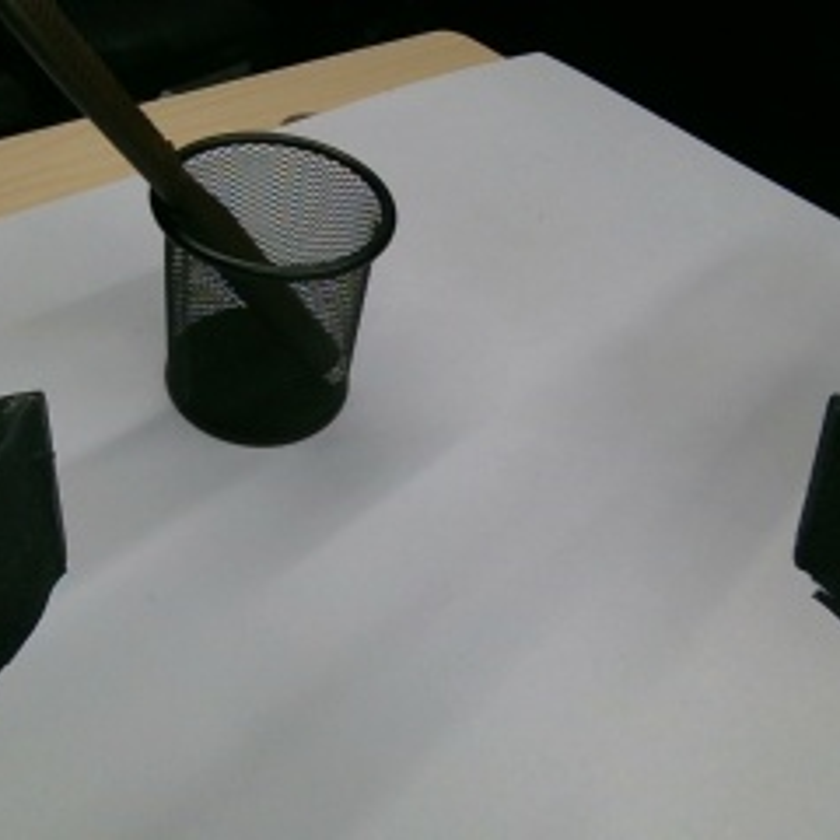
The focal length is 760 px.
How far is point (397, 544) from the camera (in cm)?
30.9
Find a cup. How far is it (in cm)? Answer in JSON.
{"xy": [260, 316], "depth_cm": 27.2}
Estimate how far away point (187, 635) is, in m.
0.268
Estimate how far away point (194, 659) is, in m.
0.263
